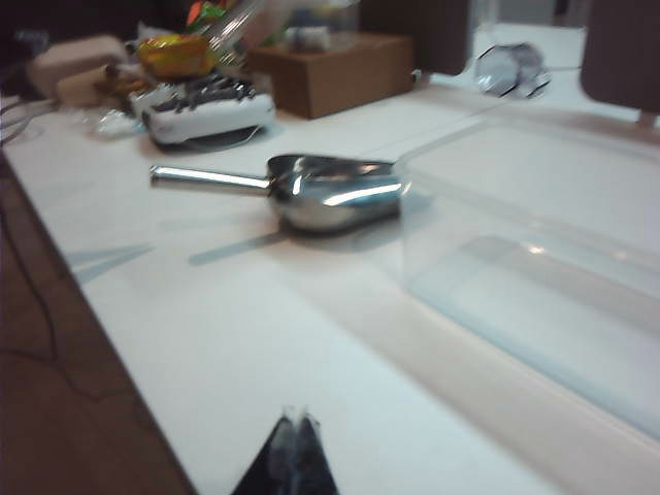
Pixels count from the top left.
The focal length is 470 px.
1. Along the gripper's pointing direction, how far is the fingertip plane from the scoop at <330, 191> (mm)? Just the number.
317
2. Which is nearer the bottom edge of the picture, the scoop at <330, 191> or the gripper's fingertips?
the gripper's fingertips
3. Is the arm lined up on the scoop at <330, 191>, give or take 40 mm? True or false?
false
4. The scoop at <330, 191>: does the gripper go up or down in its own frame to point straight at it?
down
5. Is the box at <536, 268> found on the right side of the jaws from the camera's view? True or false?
true
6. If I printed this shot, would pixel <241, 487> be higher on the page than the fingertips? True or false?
false
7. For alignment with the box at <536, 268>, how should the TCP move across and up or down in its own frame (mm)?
right by 160, down by 125
